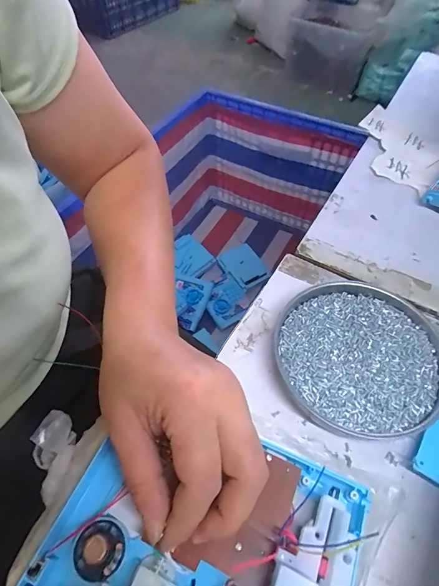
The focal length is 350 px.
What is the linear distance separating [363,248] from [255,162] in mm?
908

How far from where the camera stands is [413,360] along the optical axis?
0.969 ft

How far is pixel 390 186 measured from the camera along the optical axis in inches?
17.43

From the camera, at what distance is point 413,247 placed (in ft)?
1.231

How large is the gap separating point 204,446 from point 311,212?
1.164m

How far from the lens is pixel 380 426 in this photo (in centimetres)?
26.1

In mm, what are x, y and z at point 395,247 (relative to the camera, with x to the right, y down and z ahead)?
(187, -49, 377)

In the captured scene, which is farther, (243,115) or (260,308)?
(243,115)

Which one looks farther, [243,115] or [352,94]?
[352,94]

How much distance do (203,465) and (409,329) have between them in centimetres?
22.8

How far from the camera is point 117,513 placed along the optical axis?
0.217m

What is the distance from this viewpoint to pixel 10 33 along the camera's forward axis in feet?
0.641

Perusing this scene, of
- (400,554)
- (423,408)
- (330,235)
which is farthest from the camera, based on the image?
(330,235)

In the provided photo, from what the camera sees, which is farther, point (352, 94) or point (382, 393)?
point (352, 94)

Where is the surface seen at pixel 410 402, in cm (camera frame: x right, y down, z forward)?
(14.8, 8.4, 27.4)

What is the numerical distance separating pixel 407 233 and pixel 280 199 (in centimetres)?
90.9

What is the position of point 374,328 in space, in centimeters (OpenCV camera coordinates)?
(13.7, 3.2, 31.3)

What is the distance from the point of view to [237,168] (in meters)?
1.262

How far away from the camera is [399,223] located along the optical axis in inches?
15.69

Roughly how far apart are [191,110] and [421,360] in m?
1.202

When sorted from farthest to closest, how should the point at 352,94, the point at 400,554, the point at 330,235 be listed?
the point at 352,94, the point at 330,235, the point at 400,554

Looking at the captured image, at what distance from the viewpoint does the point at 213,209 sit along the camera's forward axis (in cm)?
144.6

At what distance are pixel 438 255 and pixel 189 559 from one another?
1.162 ft
